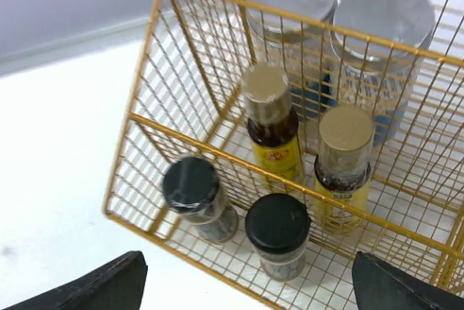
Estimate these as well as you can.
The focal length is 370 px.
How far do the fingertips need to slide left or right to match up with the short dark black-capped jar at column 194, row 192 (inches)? 1.4 inches to the left.
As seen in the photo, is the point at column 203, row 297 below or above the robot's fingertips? Below.
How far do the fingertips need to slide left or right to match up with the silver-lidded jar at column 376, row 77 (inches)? 3.0 inches to the right.
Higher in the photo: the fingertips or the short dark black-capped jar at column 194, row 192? The short dark black-capped jar at column 194, row 192.
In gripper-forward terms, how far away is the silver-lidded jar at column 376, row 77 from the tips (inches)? Approximately 4.8 inches.
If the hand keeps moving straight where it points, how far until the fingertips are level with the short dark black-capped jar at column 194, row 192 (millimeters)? Approximately 87 millimeters.
